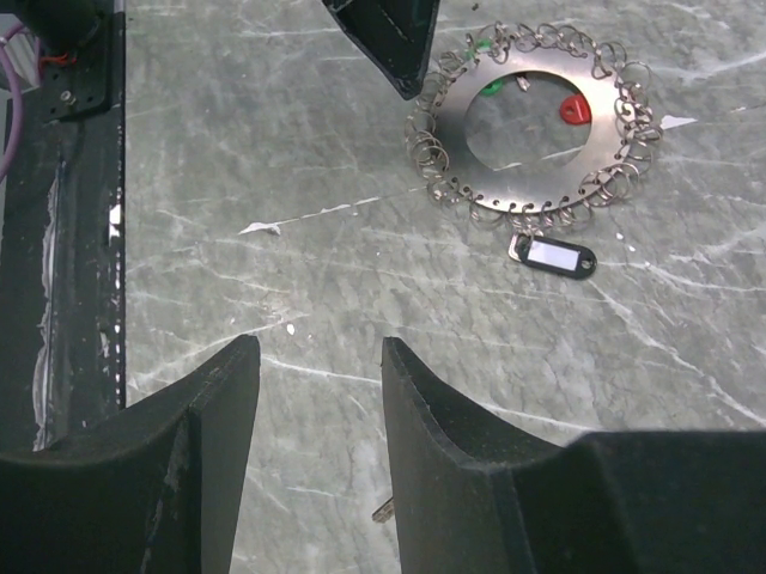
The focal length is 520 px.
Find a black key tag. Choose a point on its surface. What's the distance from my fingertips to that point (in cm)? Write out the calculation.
Where the fingertips would meet: pixel (317, 350), depth ≈ 14.9 cm
Black key tag: pixel (545, 254), depth ≈ 34.0 cm
Ahead = object depth - fingertip depth = 34.0 - 14.9 = 19.1 cm
Right of the fingertips ≈ 14.2 cm
Down from the fingertips ≈ -3.9 cm
Total distance = √(ahead² + right² + down²) = √(19.1² + 14.2² + (-3.9)²) = 24.1 cm
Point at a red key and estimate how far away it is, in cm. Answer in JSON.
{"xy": [576, 114], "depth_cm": 36.6}
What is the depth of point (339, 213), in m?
0.390
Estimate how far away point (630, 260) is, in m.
0.329
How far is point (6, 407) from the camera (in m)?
0.404
